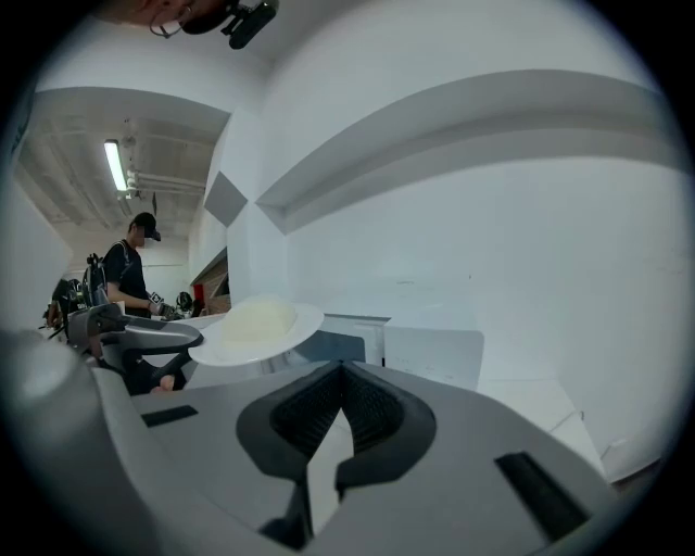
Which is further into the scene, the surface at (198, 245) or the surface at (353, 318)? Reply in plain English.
Probably the surface at (198, 245).
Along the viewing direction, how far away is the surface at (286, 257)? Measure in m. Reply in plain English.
The camera is 0.799 metres from the surface at (286, 257).
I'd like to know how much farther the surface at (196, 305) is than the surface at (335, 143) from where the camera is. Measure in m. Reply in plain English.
Roughly 2.217 metres.
